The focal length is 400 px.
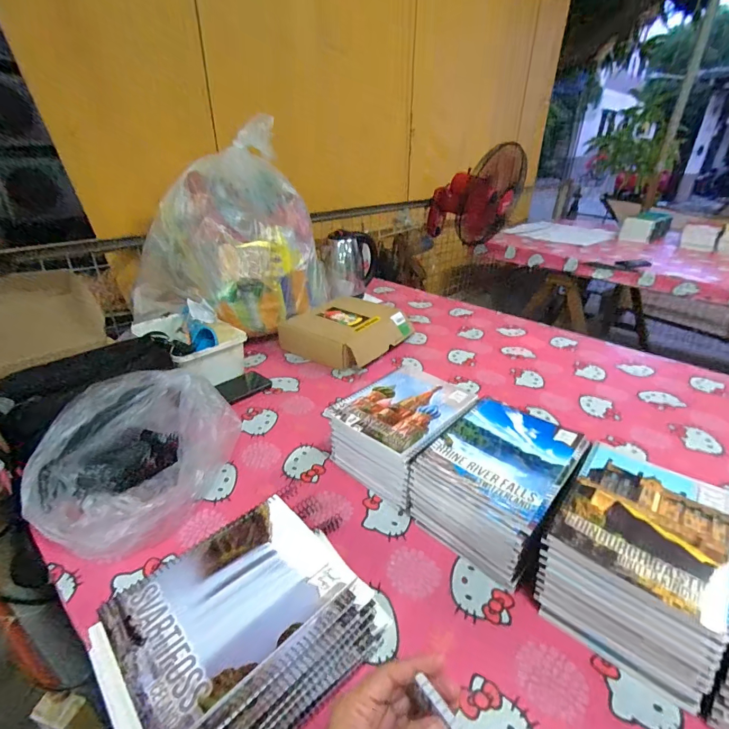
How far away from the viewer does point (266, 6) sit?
129.4 cm

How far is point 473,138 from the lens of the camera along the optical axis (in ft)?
7.72

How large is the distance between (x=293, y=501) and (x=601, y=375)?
780 mm

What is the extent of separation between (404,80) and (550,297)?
1234mm

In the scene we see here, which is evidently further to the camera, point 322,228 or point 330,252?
point 322,228

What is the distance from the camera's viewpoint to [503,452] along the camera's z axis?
528 mm

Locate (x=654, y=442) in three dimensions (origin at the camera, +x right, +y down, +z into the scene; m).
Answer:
(0.532, 0.142, 0.737)

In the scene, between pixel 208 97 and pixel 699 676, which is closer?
pixel 699 676

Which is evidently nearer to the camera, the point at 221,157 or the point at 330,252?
the point at 221,157

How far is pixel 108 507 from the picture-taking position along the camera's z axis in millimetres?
474

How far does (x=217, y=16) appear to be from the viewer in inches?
45.72

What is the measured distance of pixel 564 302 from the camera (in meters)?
2.00

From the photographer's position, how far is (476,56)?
6.935 ft

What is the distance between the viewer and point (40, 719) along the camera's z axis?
2.219 ft

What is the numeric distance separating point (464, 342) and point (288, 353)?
471 mm

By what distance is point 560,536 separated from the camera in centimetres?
41.6

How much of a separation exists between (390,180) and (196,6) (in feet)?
3.52

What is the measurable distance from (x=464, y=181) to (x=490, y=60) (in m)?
1.02

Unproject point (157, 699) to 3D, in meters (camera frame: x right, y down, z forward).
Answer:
(-0.164, 0.265, 0.317)

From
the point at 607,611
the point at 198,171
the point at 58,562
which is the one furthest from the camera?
the point at 198,171

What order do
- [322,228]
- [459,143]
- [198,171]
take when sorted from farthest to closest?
[459,143] → [322,228] → [198,171]

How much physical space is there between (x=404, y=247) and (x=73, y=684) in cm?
174.2

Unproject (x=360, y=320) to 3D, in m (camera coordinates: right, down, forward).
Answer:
(-0.010, -0.113, 1.030)
